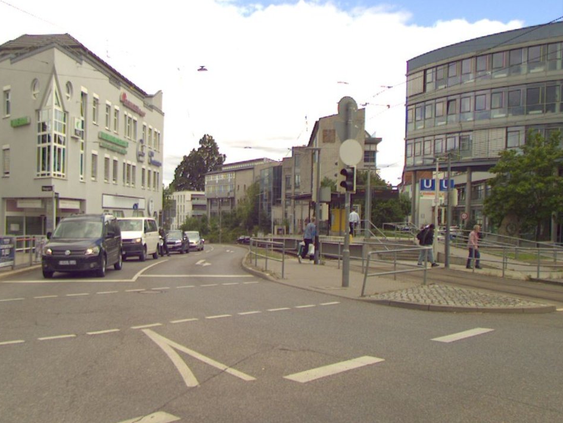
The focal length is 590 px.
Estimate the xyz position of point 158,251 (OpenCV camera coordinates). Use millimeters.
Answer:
(-6065, 1893, 28463)

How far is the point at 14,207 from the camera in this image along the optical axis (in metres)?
32.3

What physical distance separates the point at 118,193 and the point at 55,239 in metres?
22.5

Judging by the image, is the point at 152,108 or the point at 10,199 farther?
the point at 152,108

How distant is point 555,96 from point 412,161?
15118 millimetres

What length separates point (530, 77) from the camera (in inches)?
2131

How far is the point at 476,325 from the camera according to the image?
29.7 feet

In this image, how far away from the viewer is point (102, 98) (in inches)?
1390

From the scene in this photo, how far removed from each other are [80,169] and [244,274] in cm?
1866

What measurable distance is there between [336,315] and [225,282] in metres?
5.35

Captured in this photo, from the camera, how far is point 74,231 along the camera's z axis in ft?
58.6

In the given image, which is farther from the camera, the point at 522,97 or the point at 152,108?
the point at 522,97

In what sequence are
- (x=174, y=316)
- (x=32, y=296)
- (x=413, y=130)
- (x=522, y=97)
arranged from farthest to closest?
(x=413, y=130), (x=522, y=97), (x=32, y=296), (x=174, y=316)

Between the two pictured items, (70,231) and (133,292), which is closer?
(133,292)

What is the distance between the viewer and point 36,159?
29609 millimetres

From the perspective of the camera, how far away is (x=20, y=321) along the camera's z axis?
8154mm

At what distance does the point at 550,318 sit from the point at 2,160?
1194 inches

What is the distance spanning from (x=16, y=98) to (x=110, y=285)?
22.0 metres

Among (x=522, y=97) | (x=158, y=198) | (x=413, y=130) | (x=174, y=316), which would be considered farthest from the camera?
(x=413, y=130)

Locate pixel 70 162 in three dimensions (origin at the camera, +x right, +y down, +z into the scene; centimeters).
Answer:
(-1134, -253, 3051)

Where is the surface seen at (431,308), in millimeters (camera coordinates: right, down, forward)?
(2546, 1615, 10733)

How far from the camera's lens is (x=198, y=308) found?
32.9 feet

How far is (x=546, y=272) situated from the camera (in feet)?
65.3
